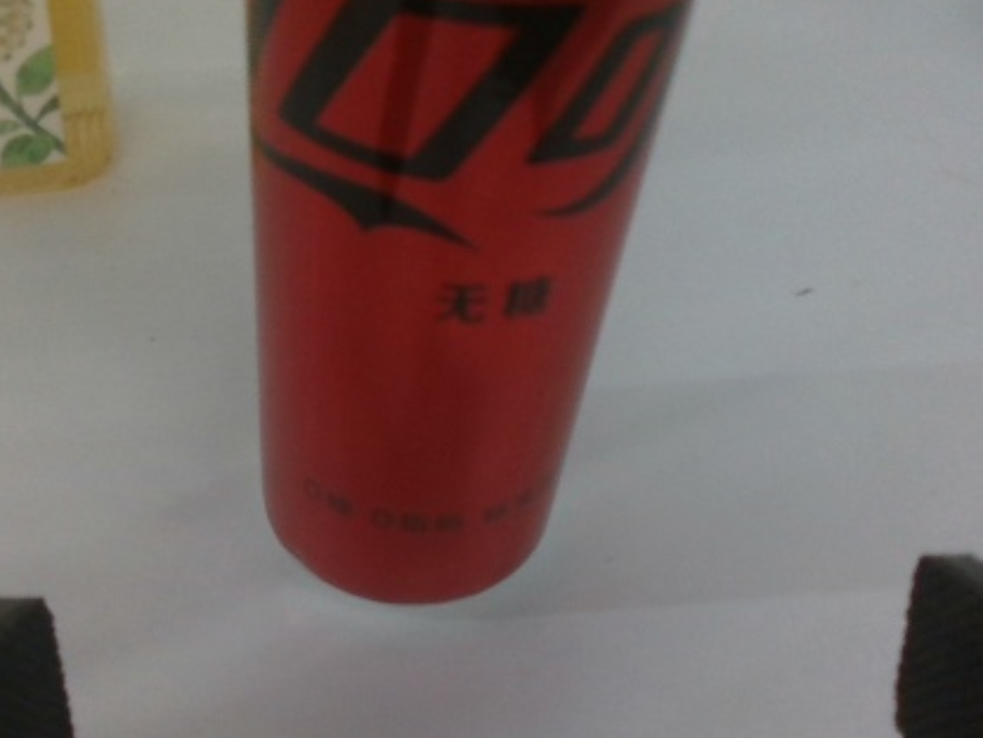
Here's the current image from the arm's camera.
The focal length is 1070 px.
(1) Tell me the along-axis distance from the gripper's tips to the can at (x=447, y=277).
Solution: Still 0.035 metres.
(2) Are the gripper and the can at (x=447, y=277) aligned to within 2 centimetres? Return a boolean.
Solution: false
